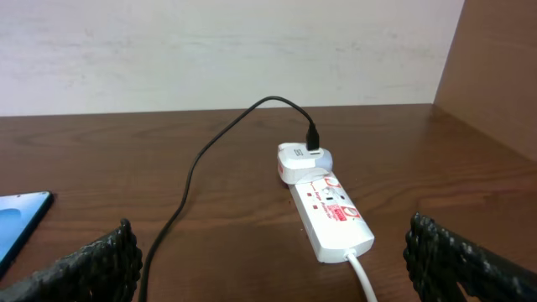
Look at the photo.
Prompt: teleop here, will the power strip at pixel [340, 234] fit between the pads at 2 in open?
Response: Nope.

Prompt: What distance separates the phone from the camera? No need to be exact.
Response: 13 in.

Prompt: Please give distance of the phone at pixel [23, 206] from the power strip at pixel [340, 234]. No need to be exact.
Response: 15 in.

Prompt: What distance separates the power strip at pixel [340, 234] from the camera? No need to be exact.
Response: 11 in.

